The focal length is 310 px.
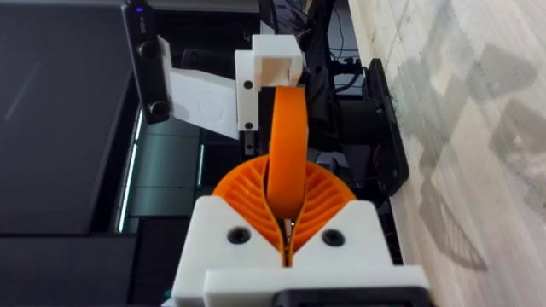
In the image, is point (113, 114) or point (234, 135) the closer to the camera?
point (234, 135)

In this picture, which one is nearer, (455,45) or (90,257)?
(455,45)

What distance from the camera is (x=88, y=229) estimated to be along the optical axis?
7.159ft

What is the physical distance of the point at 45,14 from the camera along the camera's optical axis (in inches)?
121.58

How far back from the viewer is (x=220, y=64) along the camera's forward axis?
0.354m

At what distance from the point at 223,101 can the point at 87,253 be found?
2120mm

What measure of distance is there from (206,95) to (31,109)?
3019 mm

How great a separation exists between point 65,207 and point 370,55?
8.061ft

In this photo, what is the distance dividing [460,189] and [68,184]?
2.672 meters

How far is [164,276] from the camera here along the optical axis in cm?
147.9

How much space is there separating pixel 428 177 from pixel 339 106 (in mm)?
141

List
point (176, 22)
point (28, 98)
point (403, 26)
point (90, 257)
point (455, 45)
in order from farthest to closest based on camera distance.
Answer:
point (176, 22) > point (28, 98) > point (90, 257) > point (403, 26) > point (455, 45)

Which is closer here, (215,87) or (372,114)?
(215,87)

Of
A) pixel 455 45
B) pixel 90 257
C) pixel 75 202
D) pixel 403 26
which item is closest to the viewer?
pixel 455 45

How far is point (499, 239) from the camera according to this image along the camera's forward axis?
0.224 metres

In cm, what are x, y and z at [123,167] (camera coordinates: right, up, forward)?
(-135.2, -16.3, 274.9)

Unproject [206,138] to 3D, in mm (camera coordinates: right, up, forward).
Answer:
(-1000, 149, 4419)

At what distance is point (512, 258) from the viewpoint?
21.2 centimetres

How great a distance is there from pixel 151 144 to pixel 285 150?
4426mm

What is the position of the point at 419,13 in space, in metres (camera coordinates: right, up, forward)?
(0.159, 0.152, 0.348)

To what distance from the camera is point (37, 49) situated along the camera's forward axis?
9.478ft

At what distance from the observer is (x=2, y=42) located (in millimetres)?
2865

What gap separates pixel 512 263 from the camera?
212 mm
